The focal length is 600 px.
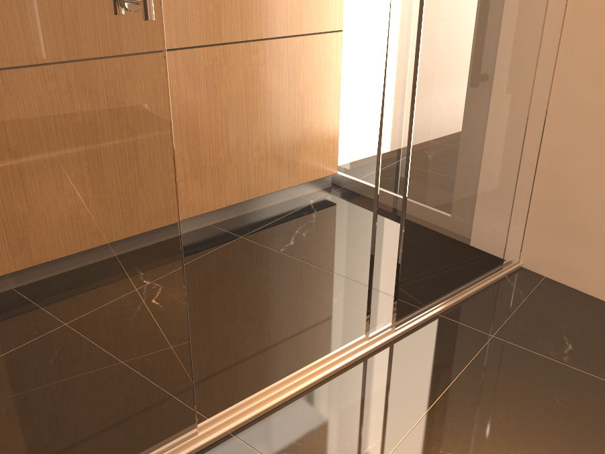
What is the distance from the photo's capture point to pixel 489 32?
2.03 meters

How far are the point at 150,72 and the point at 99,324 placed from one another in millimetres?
609

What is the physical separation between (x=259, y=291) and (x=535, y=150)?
1.31 m

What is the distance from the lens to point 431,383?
2045 mm

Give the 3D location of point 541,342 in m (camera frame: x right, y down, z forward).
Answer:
(0.90, 0.44, 2.26)

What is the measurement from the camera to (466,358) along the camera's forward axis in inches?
85.5

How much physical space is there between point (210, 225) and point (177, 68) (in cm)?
86

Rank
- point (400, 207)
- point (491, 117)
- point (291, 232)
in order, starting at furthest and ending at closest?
point (291, 232) → point (491, 117) → point (400, 207)

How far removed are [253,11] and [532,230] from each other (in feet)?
5.42

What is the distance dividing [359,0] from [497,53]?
50.8 inches

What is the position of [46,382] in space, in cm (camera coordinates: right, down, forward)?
(-60, 37, 139)

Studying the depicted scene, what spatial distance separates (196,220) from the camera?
310 centimetres

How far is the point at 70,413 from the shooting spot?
1466mm

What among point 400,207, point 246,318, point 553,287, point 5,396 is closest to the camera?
point 5,396

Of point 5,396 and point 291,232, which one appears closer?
point 5,396

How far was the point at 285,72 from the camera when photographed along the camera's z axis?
10.1ft

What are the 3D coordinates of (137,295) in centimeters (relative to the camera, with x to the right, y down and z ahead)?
(-41, 17, 148)

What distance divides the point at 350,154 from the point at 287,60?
0.75m

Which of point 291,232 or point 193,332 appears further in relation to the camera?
point 291,232

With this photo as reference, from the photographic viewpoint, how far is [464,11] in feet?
6.26

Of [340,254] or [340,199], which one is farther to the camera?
[340,199]

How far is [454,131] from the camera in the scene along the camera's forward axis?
2.10 metres

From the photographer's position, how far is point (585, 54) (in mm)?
2313
